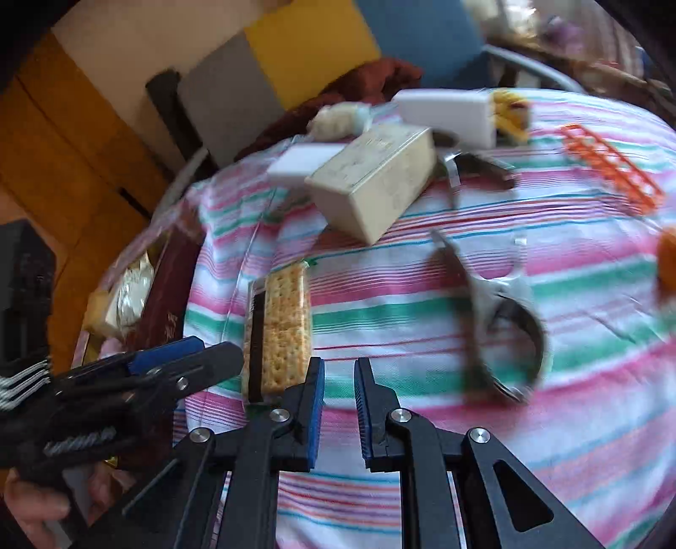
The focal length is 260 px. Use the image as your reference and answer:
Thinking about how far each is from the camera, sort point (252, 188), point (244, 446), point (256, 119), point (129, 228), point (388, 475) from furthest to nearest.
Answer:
1. point (129, 228)
2. point (256, 119)
3. point (252, 188)
4. point (388, 475)
5. point (244, 446)

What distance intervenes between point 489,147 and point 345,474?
293 millimetres

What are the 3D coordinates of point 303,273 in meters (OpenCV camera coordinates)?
(-0.022, -0.016, 0.178)

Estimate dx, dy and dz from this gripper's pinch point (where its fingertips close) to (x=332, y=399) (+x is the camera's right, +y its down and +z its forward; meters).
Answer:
(-0.003, 0.022, 0.010)

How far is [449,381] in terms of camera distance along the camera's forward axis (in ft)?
0.394

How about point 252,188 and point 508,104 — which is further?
point 252,188

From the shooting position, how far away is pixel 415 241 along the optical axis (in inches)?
6.83

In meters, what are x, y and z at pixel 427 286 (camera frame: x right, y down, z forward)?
(0.056, -0.006, 0.153)

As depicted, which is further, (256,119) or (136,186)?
(136,186)

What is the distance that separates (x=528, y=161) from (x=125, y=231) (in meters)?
1.382

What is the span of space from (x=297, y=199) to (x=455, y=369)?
0.716 ft

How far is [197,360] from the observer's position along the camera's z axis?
10.8 cm

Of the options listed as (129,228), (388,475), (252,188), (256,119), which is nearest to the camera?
(388,475)

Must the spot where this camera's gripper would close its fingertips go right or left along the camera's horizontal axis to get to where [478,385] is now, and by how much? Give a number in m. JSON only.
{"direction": "right", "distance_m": 0.071}

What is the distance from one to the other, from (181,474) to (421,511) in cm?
6.3

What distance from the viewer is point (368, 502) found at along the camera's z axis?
10.2cm

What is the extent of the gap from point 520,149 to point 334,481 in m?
0.318

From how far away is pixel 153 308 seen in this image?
20.7 cm

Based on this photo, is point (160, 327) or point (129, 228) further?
point (129, 228)

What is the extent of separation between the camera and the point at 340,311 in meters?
0.168

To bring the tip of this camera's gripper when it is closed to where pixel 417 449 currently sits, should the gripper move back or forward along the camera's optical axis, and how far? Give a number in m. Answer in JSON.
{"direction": "back", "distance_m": 0.067}

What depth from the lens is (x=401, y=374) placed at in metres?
0.132

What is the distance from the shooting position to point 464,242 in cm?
15.8

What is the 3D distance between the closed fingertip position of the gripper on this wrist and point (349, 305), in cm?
4.9

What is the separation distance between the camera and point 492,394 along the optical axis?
107 mm

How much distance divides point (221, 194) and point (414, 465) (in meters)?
0.423

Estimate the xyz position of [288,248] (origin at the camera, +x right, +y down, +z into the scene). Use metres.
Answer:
(-0.041, -0.041, 0.219)
